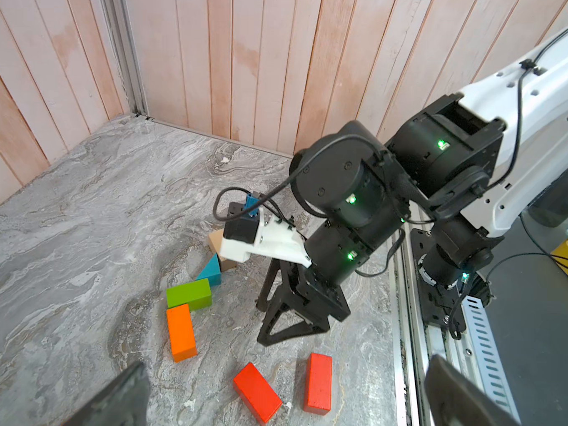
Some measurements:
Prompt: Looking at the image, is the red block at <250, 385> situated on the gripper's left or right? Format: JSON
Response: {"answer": "left"}

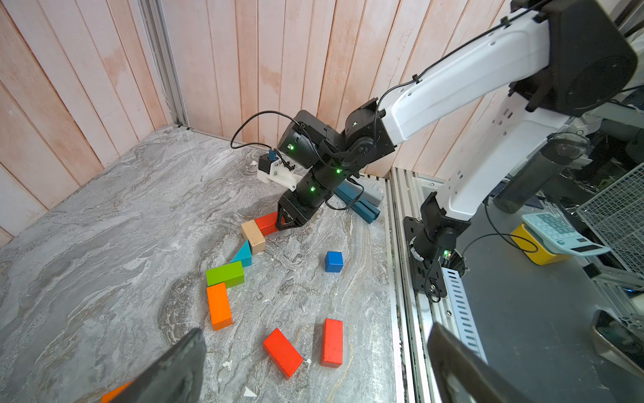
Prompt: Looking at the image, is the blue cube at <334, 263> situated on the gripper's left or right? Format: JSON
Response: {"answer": "right"}

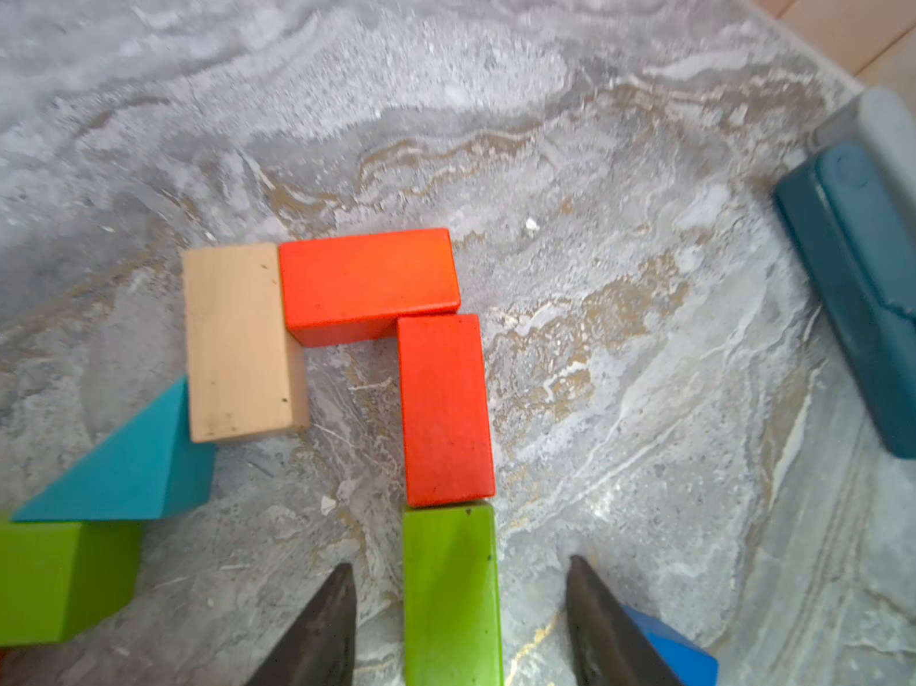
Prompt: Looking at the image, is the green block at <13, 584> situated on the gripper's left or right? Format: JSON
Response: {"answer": "left"}

